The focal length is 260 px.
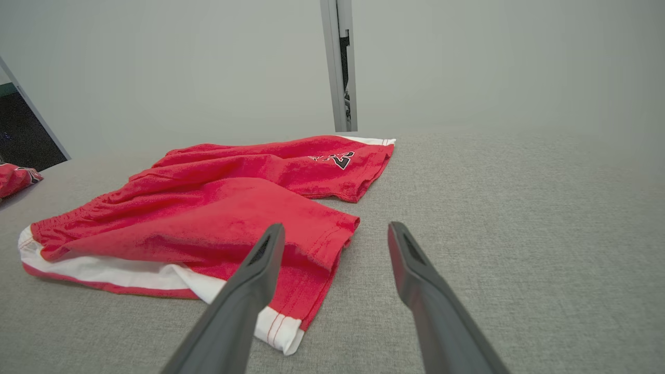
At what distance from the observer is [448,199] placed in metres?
0.249

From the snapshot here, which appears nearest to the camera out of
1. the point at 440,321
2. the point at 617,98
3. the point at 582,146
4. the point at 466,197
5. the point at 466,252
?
the point at 440,321

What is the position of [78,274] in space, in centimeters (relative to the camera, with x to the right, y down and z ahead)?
(-21.8, 5.7, 21.3)

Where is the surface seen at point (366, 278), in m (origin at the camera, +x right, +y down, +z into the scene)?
(0.025, 0.052, 0.188)

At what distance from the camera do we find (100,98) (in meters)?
0.747

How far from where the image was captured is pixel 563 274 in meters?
0.176

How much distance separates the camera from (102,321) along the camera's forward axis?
0.186 metres

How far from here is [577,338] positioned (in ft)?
0.472

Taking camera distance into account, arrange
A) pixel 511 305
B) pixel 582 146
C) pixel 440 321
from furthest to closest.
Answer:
pixel 582 146, pixel 511 305, pixel 440 321

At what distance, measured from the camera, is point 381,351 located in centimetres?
15.2

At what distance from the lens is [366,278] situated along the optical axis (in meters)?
0.188

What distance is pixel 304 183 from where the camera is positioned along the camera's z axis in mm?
278

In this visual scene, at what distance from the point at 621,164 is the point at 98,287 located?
54.6cm

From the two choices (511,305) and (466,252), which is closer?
(511,305)

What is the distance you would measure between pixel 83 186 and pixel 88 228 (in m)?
0.186

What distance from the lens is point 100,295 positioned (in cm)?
20.3

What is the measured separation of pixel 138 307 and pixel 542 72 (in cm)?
85.8

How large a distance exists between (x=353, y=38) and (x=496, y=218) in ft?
1.884

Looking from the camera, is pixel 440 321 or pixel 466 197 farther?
pixel 466 197

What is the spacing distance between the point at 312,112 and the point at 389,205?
1.799 feet

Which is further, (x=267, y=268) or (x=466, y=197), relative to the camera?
(x=466, y=197)

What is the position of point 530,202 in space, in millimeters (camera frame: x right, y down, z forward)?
(186, -6, 236)

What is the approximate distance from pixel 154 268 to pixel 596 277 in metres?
0.336
